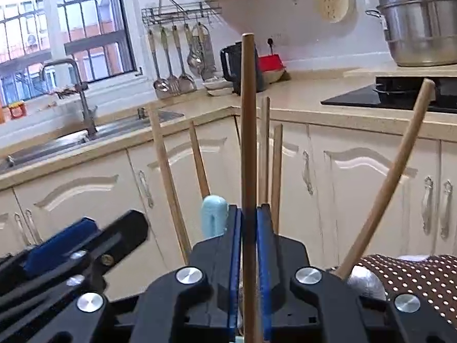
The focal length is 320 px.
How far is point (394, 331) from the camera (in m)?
0.06
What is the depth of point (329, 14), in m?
1.37
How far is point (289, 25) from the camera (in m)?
1.66
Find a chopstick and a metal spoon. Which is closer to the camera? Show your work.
Chopstick: pixel (391, 186), depth ~ 12.8 cm
Metal spoon: pixel (164, 42), depth ~ 161.6 cm
Depths: 12.8 < 161.6
Answer: chopstick
